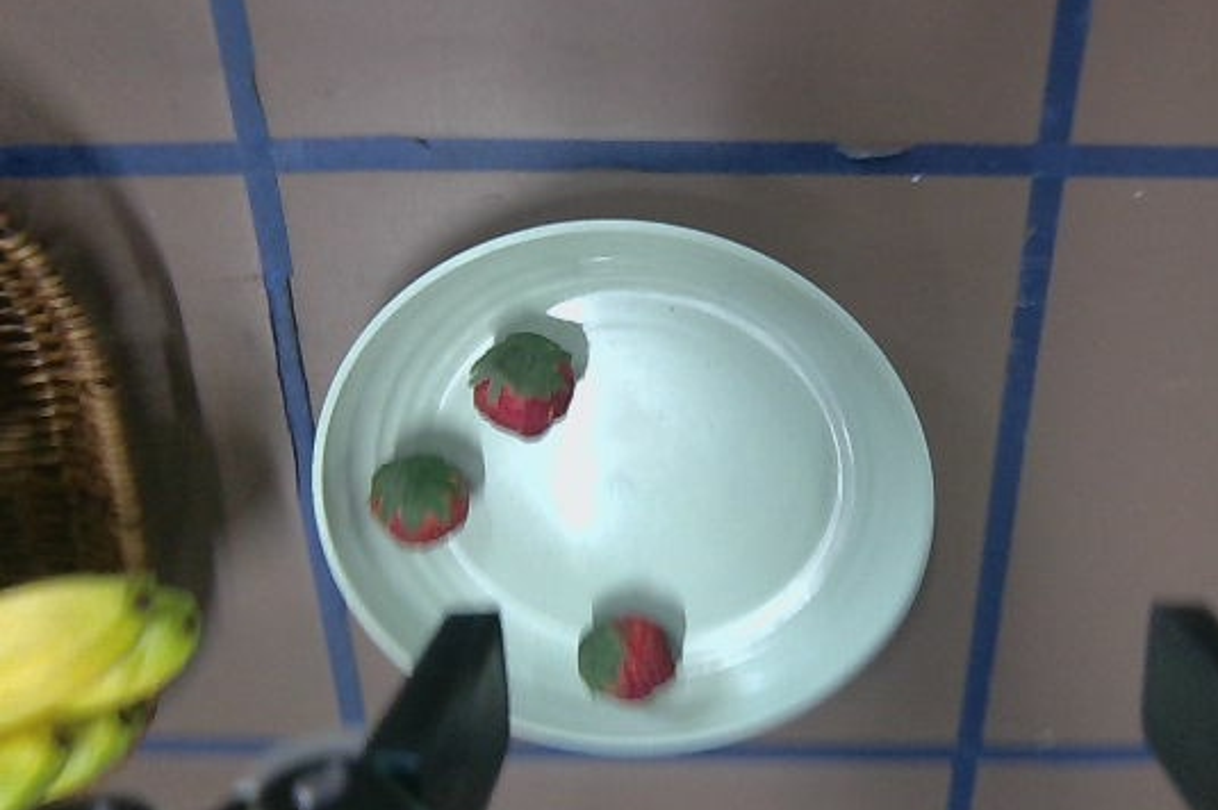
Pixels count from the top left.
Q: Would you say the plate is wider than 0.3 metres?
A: no
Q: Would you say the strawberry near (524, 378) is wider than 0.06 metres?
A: no
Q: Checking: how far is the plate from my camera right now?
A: 0.358 metres
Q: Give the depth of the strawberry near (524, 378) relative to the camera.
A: 0.315 metres
